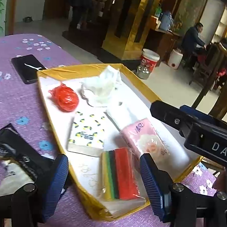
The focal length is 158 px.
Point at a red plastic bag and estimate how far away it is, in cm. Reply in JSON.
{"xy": [64, 96], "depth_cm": 28.6}
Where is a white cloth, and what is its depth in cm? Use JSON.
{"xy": [101, 88], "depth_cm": 32.8}
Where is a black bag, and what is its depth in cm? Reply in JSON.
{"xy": [19, 153], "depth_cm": 17.7}
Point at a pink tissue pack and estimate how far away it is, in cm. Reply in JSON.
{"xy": [143, 137], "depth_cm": 24.4}
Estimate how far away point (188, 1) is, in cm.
247.7
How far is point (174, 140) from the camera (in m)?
0.30
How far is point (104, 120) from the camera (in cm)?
27.4
